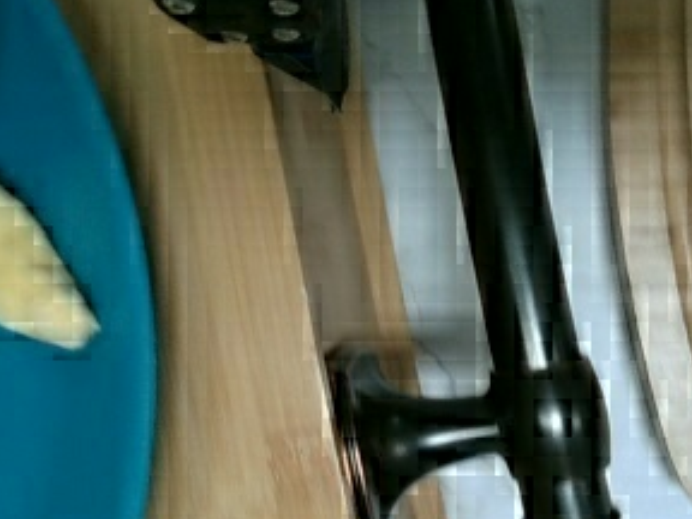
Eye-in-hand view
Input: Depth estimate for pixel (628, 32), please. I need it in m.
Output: 0.237
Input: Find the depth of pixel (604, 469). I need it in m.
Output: 0.177
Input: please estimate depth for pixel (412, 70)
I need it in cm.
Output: 26.9
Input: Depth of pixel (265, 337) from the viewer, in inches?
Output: 5.8
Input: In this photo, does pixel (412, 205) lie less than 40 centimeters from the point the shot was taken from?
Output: Yes.
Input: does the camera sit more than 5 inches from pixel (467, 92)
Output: Yes.
